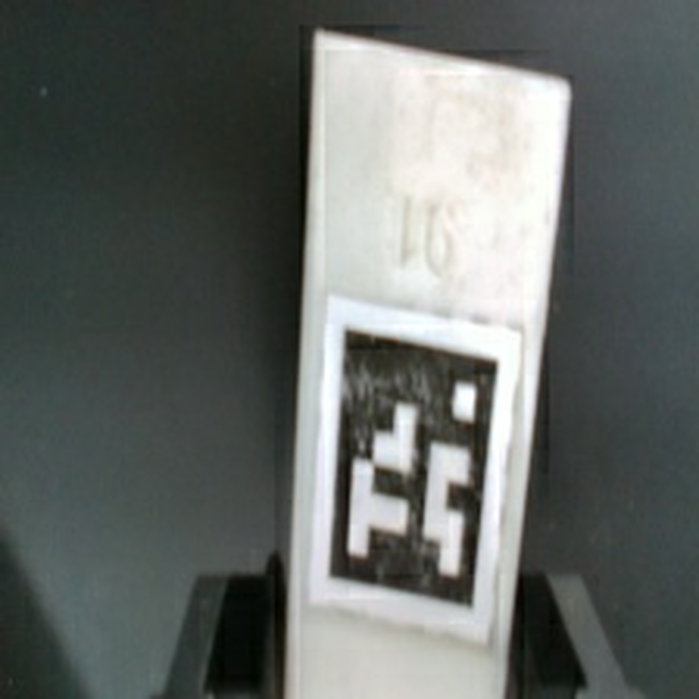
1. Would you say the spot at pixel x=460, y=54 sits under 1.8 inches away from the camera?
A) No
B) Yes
A
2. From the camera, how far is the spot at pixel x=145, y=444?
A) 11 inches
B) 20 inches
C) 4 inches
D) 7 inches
C
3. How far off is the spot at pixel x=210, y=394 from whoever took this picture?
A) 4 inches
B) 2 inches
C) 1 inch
A
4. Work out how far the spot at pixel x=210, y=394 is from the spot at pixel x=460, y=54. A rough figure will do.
2 inches
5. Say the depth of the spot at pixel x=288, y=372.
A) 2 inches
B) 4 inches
B
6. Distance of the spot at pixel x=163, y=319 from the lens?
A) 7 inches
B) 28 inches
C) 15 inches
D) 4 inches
D
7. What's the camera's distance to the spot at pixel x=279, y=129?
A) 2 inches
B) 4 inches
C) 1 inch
B
